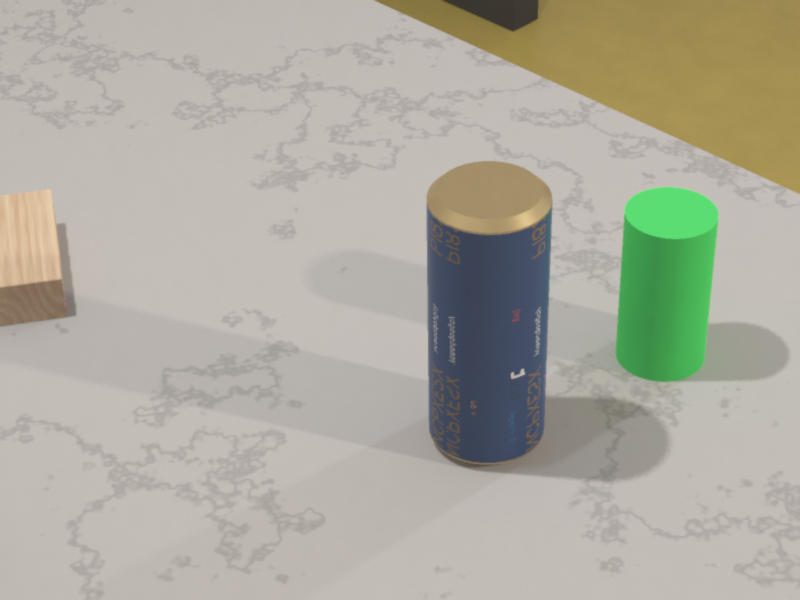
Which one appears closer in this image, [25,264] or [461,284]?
[461,284]

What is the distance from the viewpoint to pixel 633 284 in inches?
34.17

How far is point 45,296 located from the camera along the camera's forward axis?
932 mm

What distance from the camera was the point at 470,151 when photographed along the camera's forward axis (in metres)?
1.062

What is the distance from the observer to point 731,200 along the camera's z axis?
1017mm

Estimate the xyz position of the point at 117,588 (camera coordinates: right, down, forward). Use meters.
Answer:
(-0.119, 0.121, 0.787)

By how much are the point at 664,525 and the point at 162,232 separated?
1.102ft

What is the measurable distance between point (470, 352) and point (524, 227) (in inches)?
2.62

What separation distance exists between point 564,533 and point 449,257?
0.434 feet

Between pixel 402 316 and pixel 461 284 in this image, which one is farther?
pixel 402 316

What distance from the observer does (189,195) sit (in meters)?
1.031

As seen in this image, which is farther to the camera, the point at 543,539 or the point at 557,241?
the point at 557,241

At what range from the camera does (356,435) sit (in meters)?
0.864

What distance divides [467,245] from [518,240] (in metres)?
0.021

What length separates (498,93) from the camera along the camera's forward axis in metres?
1.115

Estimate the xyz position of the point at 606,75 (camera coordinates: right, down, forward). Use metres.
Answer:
(0.303, -0.330, 2.743)

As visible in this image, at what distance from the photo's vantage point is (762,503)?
32.36 inches

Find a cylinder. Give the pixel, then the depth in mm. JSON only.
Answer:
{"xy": [665, 283], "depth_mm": 858}
